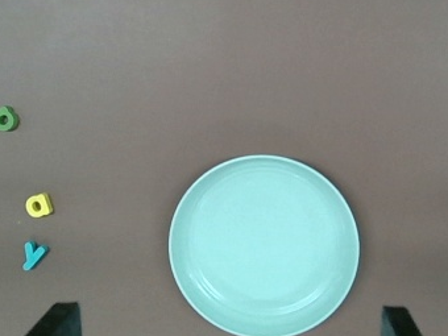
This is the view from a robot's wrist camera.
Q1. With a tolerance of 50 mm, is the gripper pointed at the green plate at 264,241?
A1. no

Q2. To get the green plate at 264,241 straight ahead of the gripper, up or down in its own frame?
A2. down

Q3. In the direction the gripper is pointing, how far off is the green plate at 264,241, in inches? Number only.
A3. 14.8

